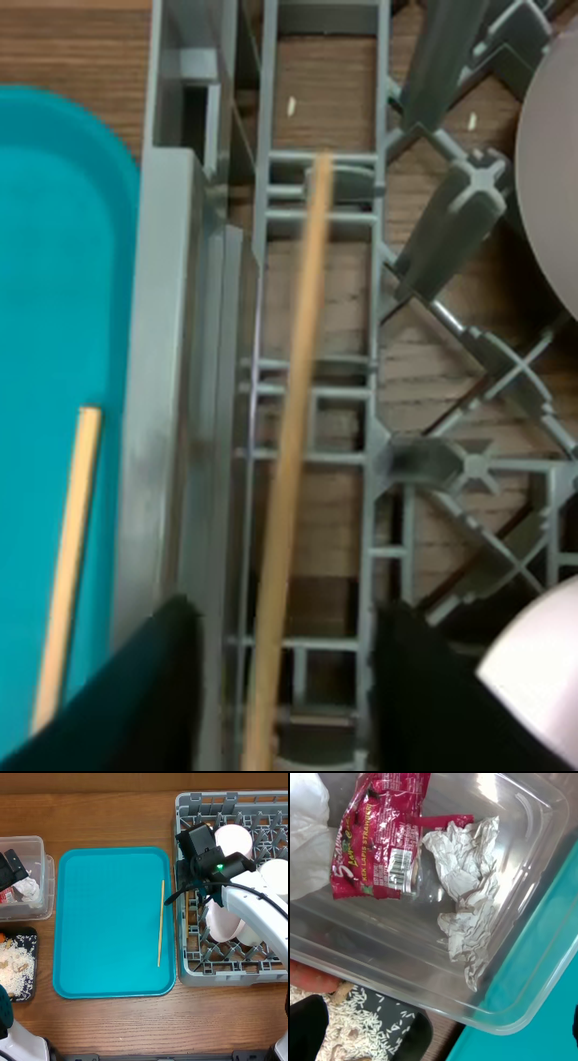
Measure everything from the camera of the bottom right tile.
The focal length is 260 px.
depth to the red wrapper at (380, 837) = 20 cm
depth to the spot at (536, 902) = 24 cm
Distance (the red wrapper at (380, 837), the spot at (500, 980)) = 17 cm
lens-to-spot at (396, 1002) distance = 25 cm
direct distance the spot at (391, 923)–the spot at (348, 830) = 8 cm
viewer distance to the spot at (391, 923) = 23 cm
